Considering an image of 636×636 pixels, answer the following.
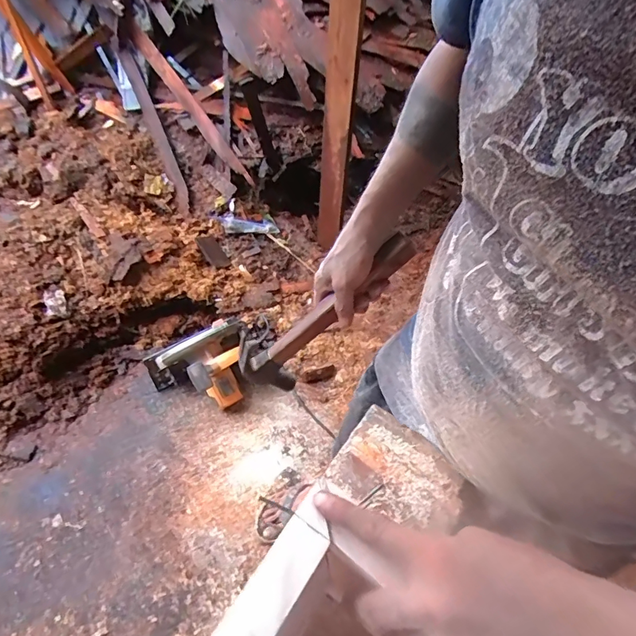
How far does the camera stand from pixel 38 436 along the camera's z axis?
125.6cm

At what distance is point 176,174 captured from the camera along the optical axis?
5.266 ft

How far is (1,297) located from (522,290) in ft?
4.828

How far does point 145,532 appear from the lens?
1110 millimetres

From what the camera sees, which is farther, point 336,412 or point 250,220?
point 250,220

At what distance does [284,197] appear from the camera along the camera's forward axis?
1.734 metres

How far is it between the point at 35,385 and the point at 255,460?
692mm

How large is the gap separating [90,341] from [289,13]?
1.377 meters

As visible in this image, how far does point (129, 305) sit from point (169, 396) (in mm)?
315

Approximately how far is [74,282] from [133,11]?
41.38 inches

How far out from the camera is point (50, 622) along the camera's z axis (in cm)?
98.2

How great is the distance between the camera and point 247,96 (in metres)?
1.480

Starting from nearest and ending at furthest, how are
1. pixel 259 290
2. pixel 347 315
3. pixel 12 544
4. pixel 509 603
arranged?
pixel 509 603
pixel 347 315
pixel 12 544
pixel 259 290

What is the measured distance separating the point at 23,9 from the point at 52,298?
1.064 metres

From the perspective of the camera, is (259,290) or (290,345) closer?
(290,345)

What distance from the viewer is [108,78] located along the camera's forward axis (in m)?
1.702

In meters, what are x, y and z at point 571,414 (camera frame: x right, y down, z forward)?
(0.146, 0.055, 0.248)

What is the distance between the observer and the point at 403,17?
1.674 meters

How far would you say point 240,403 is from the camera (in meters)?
1.333

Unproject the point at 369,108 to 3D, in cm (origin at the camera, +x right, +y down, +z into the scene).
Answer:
(19.1, -78.4, 161.1)

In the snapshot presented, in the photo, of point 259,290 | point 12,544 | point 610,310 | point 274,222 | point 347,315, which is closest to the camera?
point 610,310

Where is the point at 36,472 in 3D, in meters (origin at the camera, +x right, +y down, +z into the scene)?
(-0.777, 0.427, 1.193)

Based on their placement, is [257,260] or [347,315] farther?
[257,260]
